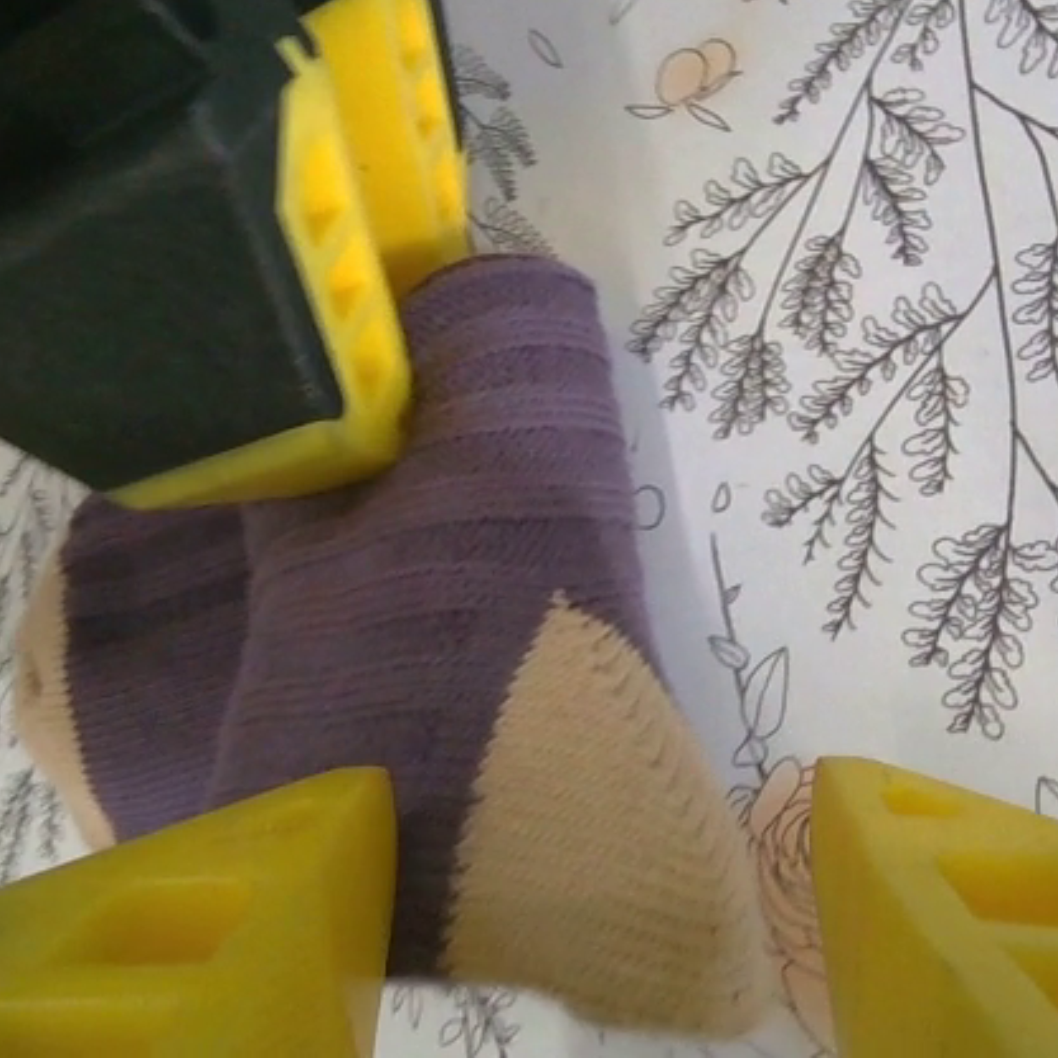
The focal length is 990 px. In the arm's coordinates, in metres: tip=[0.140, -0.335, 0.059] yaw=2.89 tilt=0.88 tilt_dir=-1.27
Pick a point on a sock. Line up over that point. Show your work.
Sock: at (442, 627)
Where the gripper would land: (603, 811)
Gap right in the image: about -0.022 m
Gap up in the image: about 0.019 m
Image right, in the arm's axes = (cos(yaw), sin(yaw)) = (cos(2.89), sin(2.89)) = (-0.969, 0.249)
Image up, in the arm's axes = (-sin(yaw), cos(yaw)) = (-0.249, -0.969)
Move = gap right * image right + gap up * image up = -0.022 * (-0.969, 0.249) + 0.019 * (-0.249, -0.969) = (0.017, -0.024) m
Target = tip + move = (0.140, -0.335) + (0.017, -0.024) = (0.157, -0.359) m
Distance to move = sqrt(0.017^2 + (-0.024)^2) = 0.029 m
Already lined up (within 0.02 m)? 0.029 >= 0.02, so no
